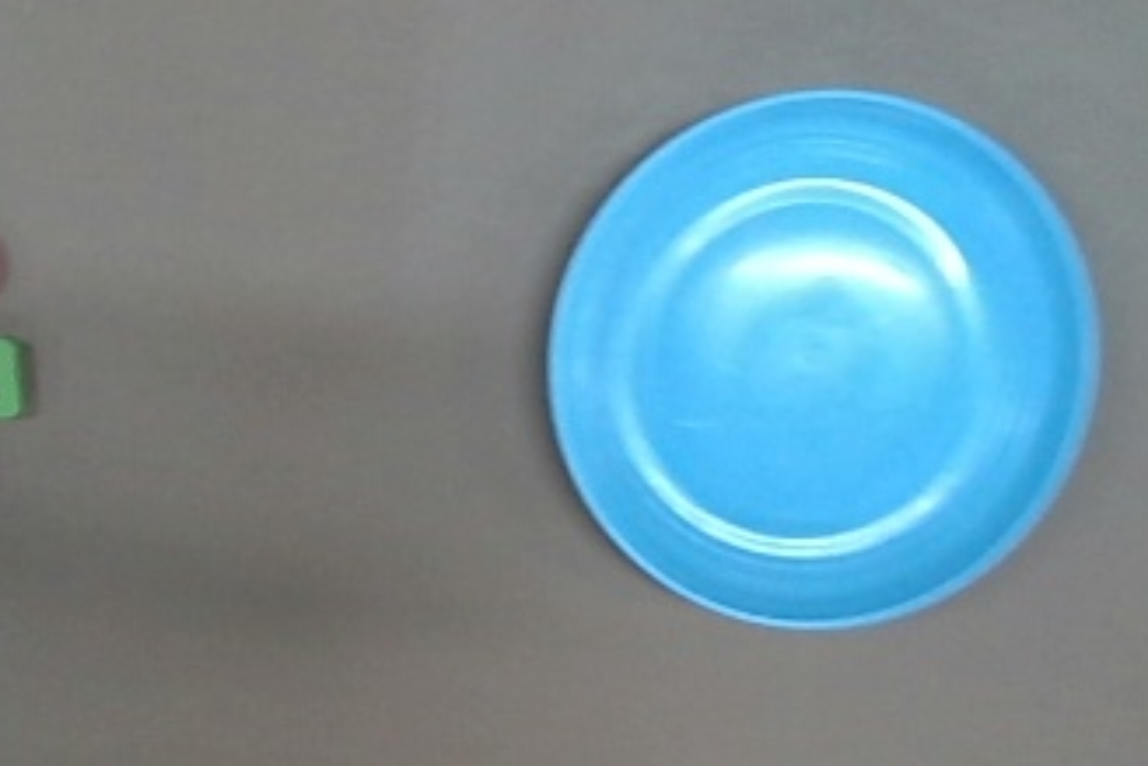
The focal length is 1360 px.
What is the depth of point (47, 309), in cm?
52.7
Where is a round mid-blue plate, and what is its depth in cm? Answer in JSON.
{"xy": [827, 313], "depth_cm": 50.6}
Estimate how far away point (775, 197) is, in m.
0.498
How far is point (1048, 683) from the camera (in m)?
0.536
